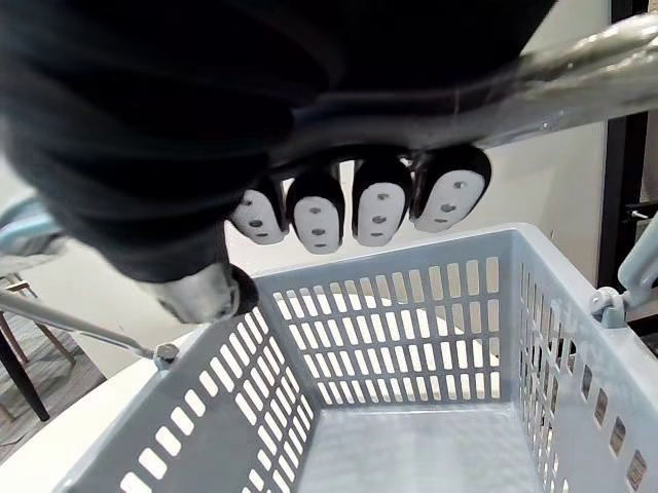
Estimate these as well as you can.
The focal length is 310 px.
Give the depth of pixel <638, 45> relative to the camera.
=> Approximately 61 mm.
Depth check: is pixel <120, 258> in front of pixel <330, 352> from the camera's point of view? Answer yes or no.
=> Yes.
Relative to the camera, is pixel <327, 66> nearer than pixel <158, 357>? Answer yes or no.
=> Yes.
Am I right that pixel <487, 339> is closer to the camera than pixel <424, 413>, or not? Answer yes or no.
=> Yes.
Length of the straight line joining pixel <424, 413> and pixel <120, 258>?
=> My estimate is 320 mm.
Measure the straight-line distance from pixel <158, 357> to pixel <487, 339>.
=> About 254 mm, straight-line.
